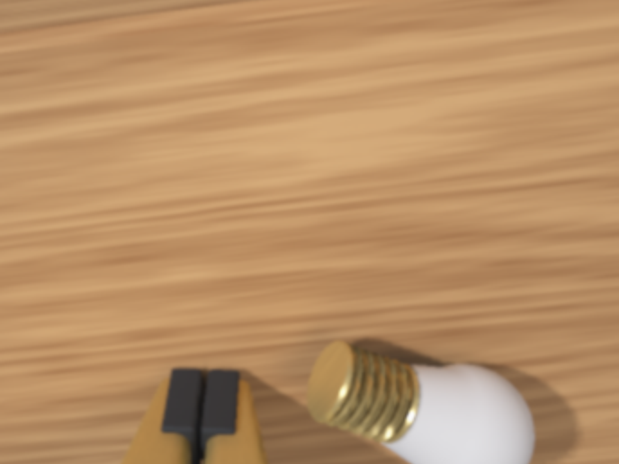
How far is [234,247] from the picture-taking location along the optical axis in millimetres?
113

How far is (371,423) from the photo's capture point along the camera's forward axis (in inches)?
4.46

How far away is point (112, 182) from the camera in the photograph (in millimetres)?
104

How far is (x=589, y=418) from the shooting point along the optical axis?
0.145 m

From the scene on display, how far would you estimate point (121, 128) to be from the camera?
0.099 meters

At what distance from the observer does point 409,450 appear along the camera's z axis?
117mm

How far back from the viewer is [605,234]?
0.389ft

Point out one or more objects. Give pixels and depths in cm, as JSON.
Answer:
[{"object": "bulb", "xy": [429, 416], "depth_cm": 11.5}]

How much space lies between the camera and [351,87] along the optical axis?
99 millimetres
